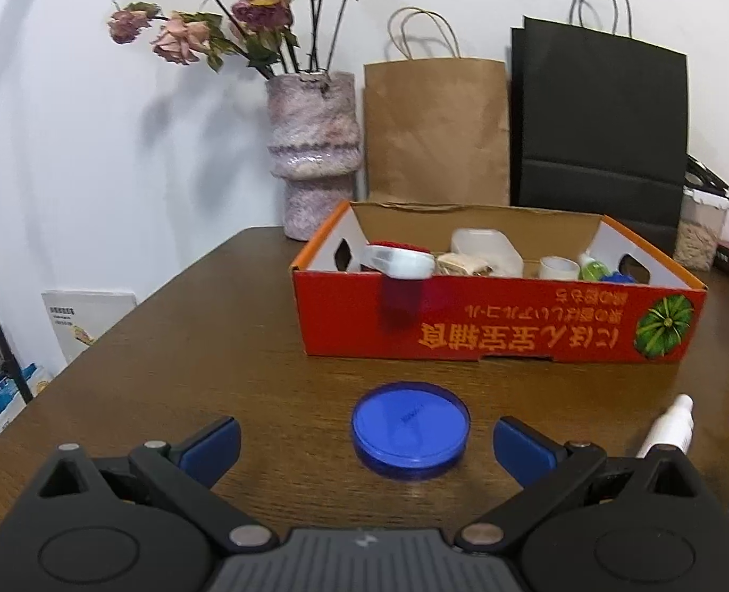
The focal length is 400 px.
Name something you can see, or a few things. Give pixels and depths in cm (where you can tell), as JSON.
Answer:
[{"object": "brown paper bag", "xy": [437, 132], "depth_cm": 51.9}, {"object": "black paper bag", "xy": [601, 127], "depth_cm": 42.5}, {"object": "clear container", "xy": [700, 228]}, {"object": "pink vase", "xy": [313, 151], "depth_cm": 50.6}, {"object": "red cardboard box", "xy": [497, 315], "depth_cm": 26.7}, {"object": "round blue lid", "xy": [410, 431], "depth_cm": 21.0}]

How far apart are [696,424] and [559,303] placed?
0.473ft

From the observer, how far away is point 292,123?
491mm

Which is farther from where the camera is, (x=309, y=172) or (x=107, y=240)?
(x=107, y=240)

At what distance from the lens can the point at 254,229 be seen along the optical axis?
65.7cm

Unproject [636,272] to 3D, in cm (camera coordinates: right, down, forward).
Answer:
(28.5, -3.0, 34.6)

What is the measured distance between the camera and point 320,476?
7.82 inches

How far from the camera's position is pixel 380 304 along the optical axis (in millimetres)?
273

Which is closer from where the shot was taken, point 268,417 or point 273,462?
point 273,462

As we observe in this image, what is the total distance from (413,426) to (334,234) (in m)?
0.224

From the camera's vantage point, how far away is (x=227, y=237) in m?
0.729

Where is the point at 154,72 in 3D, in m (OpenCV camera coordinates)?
(-0.407, -0.445, 0.605)

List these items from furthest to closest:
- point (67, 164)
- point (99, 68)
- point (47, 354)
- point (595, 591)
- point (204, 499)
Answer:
point (47, 354), point (67, 164), point (99, 68), point (204, 499), point (595, 591)

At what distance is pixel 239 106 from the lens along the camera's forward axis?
61.7 cm

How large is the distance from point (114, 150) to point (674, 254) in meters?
1.064

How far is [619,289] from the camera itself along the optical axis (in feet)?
0.799

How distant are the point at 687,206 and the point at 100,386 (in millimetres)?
753

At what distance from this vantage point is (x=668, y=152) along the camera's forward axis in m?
0.405
